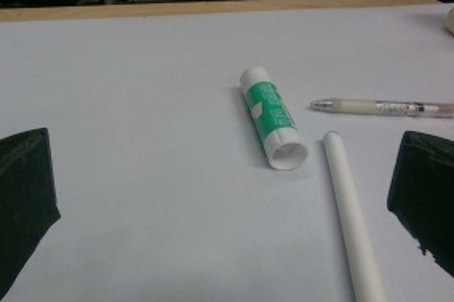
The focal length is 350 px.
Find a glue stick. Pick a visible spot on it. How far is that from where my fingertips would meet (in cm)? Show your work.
Where the fingertips would meet: pixel (220, 150), depth ≈ 11.2 cm
Glue stick: pixel (286, 151), depth ≈ 22.0 cm
Ahead = object depth - fingertip depth = 22.0 - 11.2 = 10.8 cm
Right of the fingertips ≈ 5.3 cm
Down from the fingertips ≈ 0.7 cm
Distance = √(ahead² + right² + down²) = √(10.8² + 5.3² + 0.7²) = 12.1 cm
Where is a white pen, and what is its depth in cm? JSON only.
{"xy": [339, 106], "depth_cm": 28.0}
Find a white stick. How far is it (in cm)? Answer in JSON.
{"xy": [366, 277], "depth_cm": 16.1}
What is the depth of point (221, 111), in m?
0.273
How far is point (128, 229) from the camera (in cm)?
18.2
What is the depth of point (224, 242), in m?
0.181
